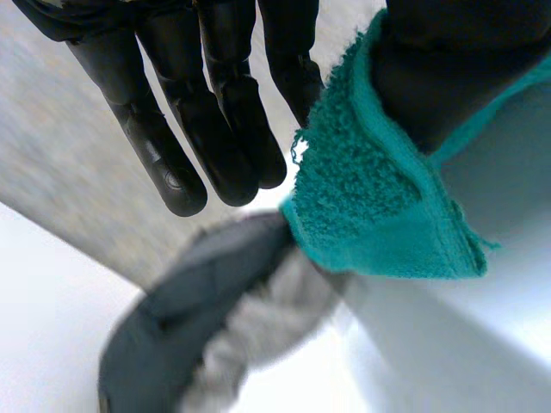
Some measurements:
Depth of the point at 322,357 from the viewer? Its depth is about 29.3 cm.
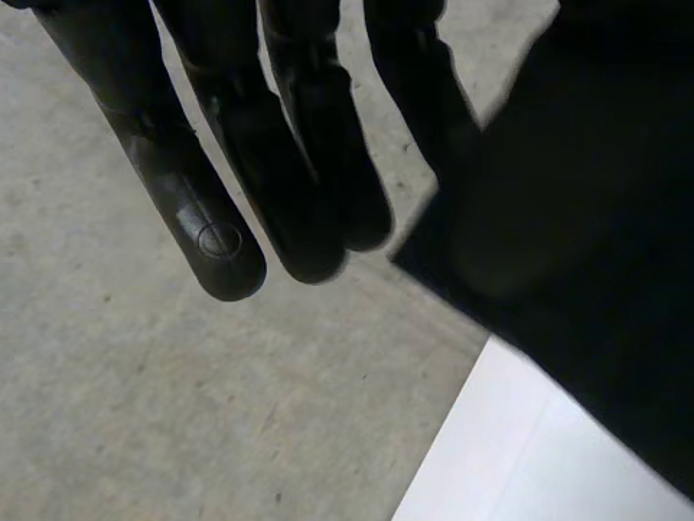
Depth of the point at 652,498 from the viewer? Its depth is about 22.6 cm.
